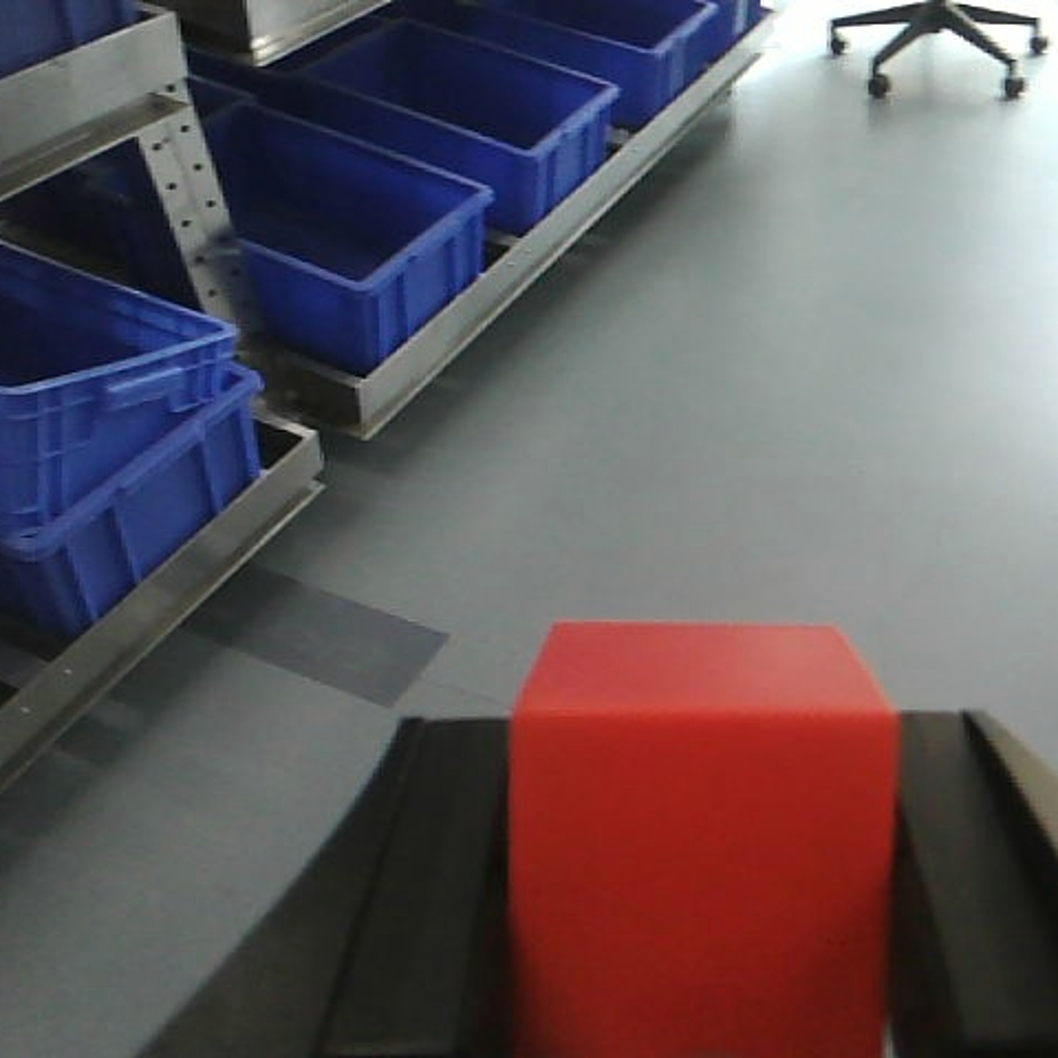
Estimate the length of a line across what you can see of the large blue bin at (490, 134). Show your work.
Physical span ≈ 52.0 cm
Edge pixels: (306, 76), (595, 168)
Apparent span = √((595 - 306)² + (168 - 76)²) = 303 px
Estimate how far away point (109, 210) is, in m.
1.566
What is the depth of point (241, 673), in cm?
143.5
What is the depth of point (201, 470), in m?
1.282
